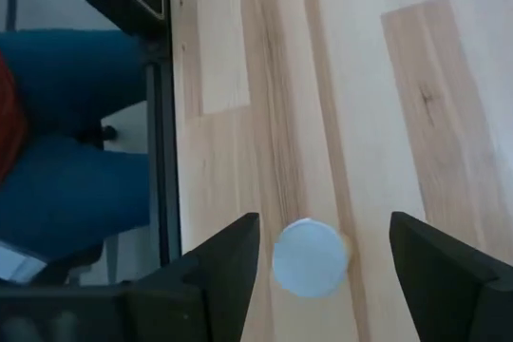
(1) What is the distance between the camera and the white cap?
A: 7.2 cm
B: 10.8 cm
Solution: B
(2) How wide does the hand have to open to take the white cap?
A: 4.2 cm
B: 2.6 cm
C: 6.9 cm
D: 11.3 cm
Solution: B
